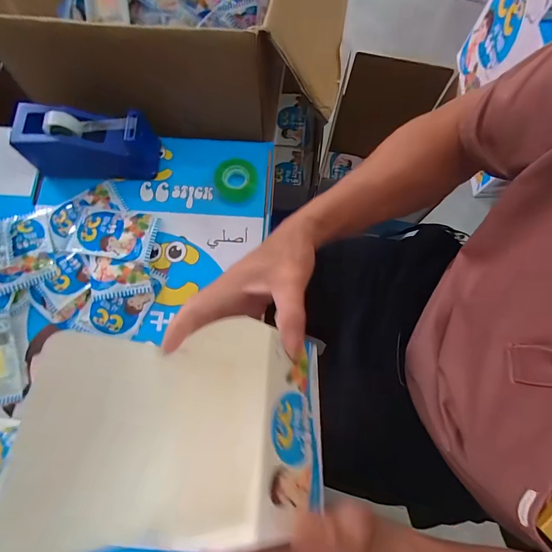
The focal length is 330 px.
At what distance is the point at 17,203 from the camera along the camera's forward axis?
16.65 inches

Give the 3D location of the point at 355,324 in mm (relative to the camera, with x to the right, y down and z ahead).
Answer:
(120, 74, 500)

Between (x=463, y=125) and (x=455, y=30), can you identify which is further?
(x=455, y=30)

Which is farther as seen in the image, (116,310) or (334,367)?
(334,367)

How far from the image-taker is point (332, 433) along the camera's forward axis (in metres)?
0.44

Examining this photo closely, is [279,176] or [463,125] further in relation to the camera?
[279,176]

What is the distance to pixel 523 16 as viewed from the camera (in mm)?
925

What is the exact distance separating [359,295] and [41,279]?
0.41 meters

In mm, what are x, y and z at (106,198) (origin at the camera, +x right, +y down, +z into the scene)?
(-220, -101, 428)

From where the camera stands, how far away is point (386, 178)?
13.36 inches

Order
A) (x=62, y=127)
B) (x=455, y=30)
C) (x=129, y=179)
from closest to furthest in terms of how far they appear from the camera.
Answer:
1. (x=62, y=127)
2. (x=129, y=179)
3. (x=455, y=30)

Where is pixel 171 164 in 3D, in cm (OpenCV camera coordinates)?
(-14.3, -15.2, 45.0)

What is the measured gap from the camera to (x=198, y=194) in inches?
17.22

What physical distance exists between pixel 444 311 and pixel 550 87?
7.69 inches

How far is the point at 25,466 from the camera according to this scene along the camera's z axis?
252 millimetres

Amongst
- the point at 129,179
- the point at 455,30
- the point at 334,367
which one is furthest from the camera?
the point at 455,30

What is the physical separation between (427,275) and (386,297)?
6.4 cm

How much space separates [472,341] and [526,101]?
0.627 ft

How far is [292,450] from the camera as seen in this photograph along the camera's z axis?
0.798 ft

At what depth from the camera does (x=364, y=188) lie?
0.33 meters

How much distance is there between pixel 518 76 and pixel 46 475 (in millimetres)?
495

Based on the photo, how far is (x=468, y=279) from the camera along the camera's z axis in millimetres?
311

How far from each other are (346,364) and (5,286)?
0.45 m
